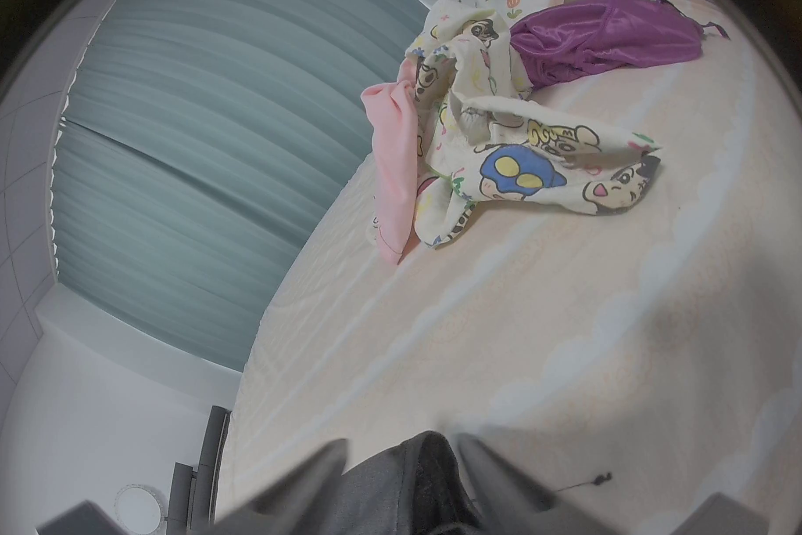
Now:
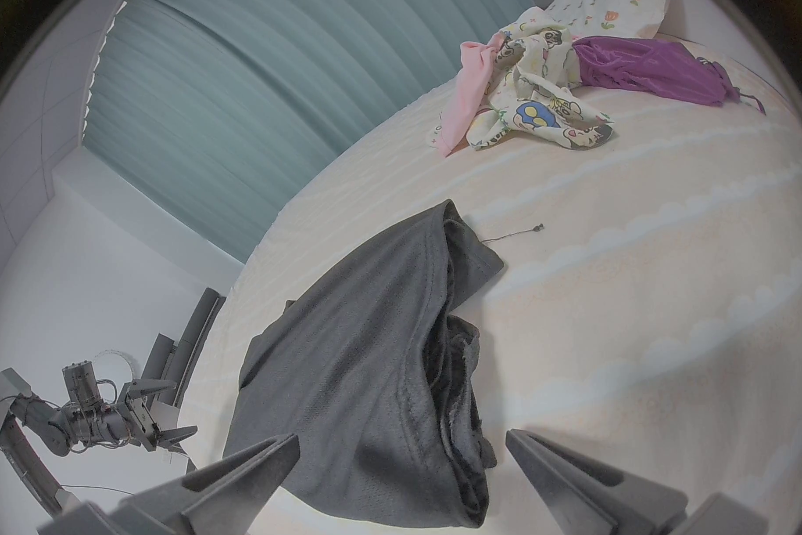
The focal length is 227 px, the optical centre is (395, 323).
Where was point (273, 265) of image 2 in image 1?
[257, 406]
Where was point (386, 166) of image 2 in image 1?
[336, 278]
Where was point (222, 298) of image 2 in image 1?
[229, 413]
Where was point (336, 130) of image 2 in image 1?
[291, 225]
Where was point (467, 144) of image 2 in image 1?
[419, 241]
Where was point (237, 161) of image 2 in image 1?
[207, 278]
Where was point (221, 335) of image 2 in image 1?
[230, 482]
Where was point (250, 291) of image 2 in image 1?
[244, 434]
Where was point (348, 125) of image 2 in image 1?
[301, 216]
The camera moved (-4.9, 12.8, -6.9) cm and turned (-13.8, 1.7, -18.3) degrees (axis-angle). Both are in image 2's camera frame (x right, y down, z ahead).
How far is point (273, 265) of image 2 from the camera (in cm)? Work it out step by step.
In image 1: (257, 406)
Lens distortion: too large to triangulate
Depth: about 58.2 cm
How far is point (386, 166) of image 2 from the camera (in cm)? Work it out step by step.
In image 1: (336, 278)
Lens distortion: too large to triangulate
Depth: about 40.2 cm
